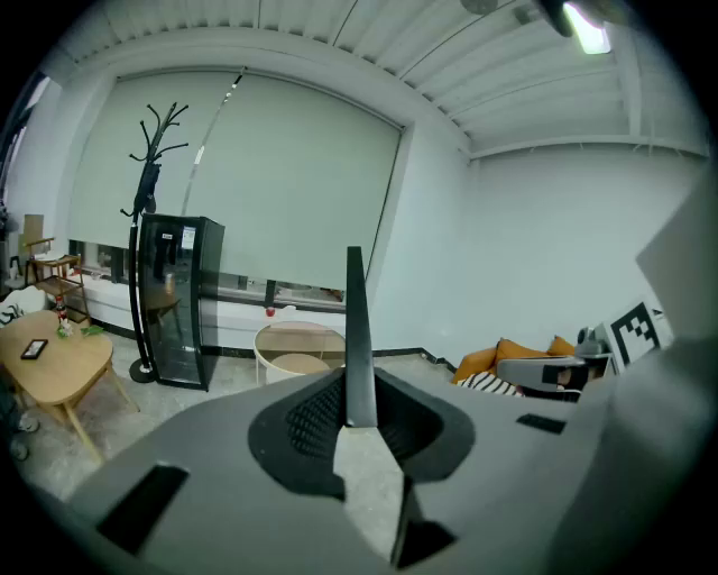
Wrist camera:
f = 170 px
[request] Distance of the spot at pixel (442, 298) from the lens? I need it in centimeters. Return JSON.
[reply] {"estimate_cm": 200.0}
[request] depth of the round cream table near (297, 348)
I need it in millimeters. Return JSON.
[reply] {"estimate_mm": 1266}
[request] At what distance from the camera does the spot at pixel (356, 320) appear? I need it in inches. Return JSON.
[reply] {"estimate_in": 4.8}
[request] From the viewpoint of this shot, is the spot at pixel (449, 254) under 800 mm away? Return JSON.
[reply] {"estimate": false}
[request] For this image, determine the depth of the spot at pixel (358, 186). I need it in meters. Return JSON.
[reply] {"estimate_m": 1.459}
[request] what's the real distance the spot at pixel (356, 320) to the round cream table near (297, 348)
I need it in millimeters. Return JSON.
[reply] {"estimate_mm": 1326}
